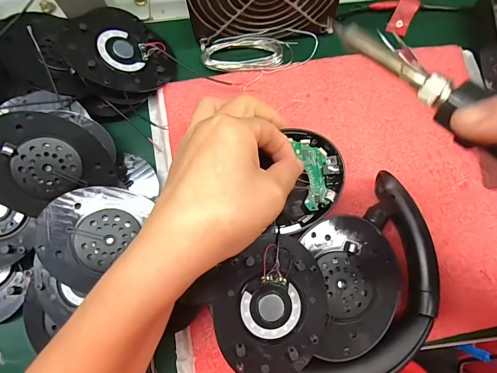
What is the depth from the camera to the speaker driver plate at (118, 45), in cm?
26.2
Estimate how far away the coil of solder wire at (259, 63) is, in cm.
28.0
